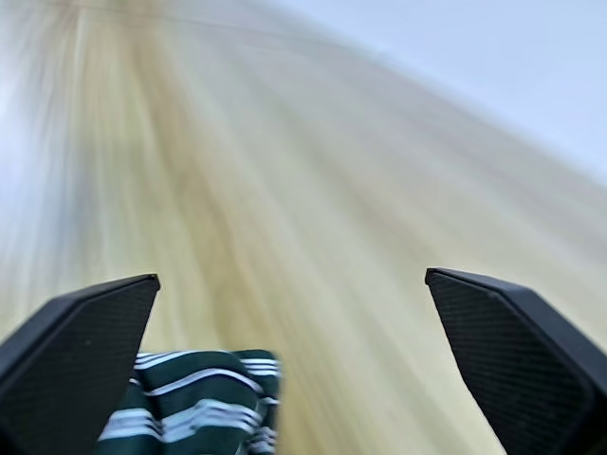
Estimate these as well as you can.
Operator: Find the distance between the spot at pixel <83, 373> and the spot at pixel <101, 376>. Measure in inches. Digits only.
Robot: 0.2
Operator: Where along the depth axis is the spot at pixel <182, 214>, counting from the camera (inches)? Digits only.
Robot: 8.5
Operator: Which is closest to the camera between the spot at pixel <83, 373> and the spot at pixel <251, 422>?
Robot: spot at pixel <83, 373>
Operator: Now find how far the spot at pixel <496, 339> is from the spot at pixel <182, 214>. Measure in inches. Digits only.
Robot: 8.1
Operator: Where along the depth axis is the spot at pixel <496, 339>, counting from the camera (inches)? Digits only.
Robot: 2.6
Operator: What's the distance from my viewpoint to the spot at pixel <75, 398> (inches)? Digits only.
Robot: 2.4
Operator: How far is the spot at pixel <75, 398> to the spot at pixel <139, 255> (inches)? Digits only.
Robot: 5.4
